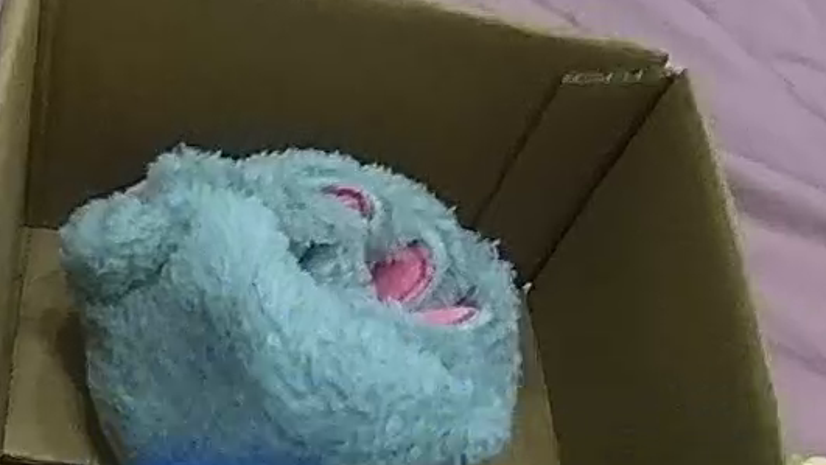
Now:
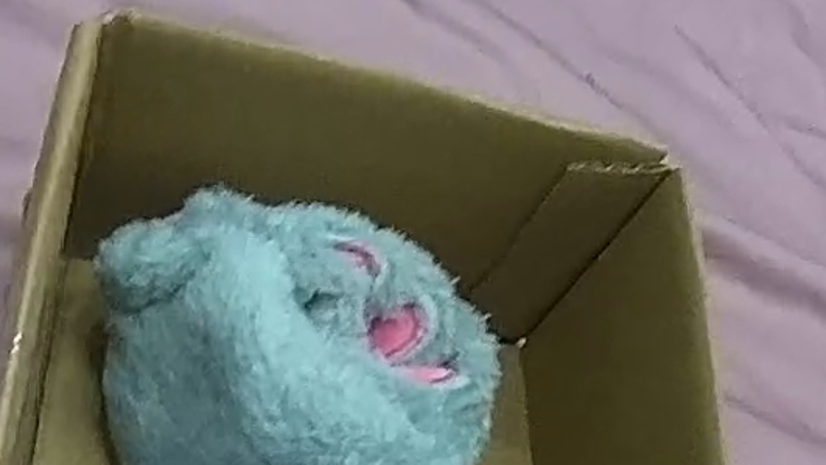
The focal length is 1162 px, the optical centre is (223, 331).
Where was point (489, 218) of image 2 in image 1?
[483, 141]
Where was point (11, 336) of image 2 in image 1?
out of view
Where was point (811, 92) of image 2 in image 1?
[799, 23]
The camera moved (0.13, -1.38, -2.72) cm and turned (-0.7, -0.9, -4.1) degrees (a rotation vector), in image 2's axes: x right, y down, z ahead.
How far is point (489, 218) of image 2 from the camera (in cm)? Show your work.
Match in image 1: (483, 141)
Lens distortion: small
Corrected for the turn = (483, 141) rotated by (0.7, 0.9, 4.1) degrees = (516, 146)
Shift in y = 146 - 218 = -72 px
Pixels from centre = 146 - 331 = -185 px
Depth = (focal length * move down - pixels from centre * move ahead) / shift = (1162 * (-1.38) - (-185) * (-2.72)) / (-72) = (-1603.56 - 503.2) / (-72) = -2106.76 / (-72) = 29.3 cm
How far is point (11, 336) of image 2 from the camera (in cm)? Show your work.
Match in image 1: out of view, so can't triangulate
Depth ~ 21.3 cm
